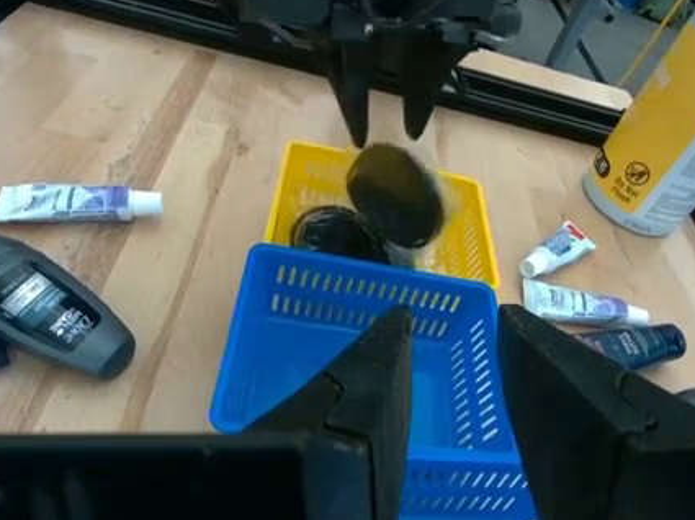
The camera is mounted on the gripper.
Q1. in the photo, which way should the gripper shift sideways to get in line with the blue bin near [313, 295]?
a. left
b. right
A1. a

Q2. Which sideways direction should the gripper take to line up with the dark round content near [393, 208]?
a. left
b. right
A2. a

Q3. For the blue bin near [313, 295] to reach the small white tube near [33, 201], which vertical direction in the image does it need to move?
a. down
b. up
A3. b

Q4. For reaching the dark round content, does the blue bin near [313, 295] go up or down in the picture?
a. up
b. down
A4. a

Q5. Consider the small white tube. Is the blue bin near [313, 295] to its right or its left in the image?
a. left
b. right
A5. b

